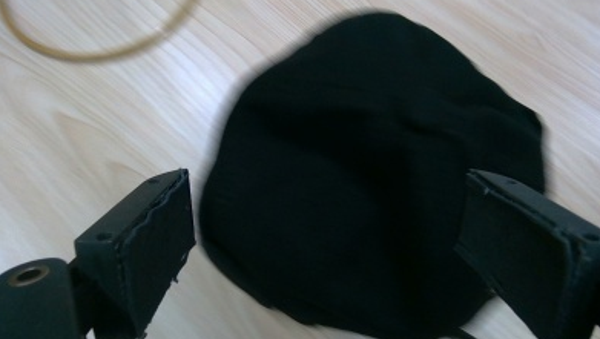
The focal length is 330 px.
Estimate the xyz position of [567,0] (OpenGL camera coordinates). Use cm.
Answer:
(21.7, 13.7, -26.9)

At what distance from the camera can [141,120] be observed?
0.230m

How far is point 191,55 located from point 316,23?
0.099 metres

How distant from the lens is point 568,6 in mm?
268

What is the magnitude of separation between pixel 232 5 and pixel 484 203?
0.795 feet

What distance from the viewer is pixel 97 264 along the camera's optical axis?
0.206 ft

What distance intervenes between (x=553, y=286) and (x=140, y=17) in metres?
0.290

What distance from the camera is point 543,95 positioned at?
9.67 inches

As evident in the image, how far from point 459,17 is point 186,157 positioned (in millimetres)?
235

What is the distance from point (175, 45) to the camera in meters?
0.247

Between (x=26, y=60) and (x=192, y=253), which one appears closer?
(x=192, y=253)

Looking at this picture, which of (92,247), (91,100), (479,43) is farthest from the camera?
(479,43)

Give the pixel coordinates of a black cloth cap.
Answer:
[372,171]

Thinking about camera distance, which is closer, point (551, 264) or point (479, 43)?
point (551, 264)

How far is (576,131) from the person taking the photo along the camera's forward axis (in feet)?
0.785

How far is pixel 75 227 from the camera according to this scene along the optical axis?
0.691 feet

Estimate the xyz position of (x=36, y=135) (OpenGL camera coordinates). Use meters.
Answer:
(-0.183, 0.023, -0.226)

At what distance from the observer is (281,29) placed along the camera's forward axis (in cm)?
25.3
